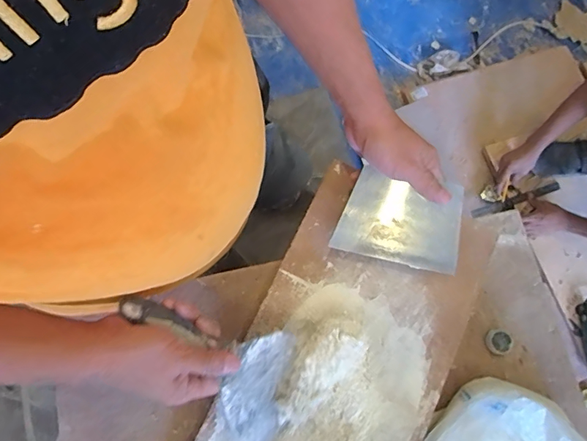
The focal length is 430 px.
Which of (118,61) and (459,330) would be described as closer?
(118,61)

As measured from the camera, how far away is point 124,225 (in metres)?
0.25

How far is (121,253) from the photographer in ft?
0.89

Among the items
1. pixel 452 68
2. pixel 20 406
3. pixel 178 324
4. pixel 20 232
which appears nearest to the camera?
pixel 20 232

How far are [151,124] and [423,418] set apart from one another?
435mm

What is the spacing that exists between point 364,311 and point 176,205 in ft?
1.03

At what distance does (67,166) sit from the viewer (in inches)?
8.15

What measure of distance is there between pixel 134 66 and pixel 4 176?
0.266 ft

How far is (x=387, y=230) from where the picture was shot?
490mm

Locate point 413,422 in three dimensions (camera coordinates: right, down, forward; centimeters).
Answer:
(13.3, 22.4, 47.8)

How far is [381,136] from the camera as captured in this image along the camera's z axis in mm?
441

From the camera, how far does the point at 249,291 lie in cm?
53.6

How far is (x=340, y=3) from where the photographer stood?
39.9 cm

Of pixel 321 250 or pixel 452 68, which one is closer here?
pixel 321 250

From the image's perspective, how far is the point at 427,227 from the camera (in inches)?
19.12

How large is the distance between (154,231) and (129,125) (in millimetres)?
77

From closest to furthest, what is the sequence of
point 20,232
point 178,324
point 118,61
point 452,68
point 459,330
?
point 118,61
point 20,232
point 178,324
point 459,330
point 452,68

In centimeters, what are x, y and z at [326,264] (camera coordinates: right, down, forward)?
(4.1, 5.3, 52.4)

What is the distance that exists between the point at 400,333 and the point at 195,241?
0.30m

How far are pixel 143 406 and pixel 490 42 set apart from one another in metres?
1.72

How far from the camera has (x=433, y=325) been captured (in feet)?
1.67

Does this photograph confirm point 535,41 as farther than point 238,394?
Yes

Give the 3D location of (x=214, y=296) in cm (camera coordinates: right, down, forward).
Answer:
(-9.8, 9.4, 53.5)
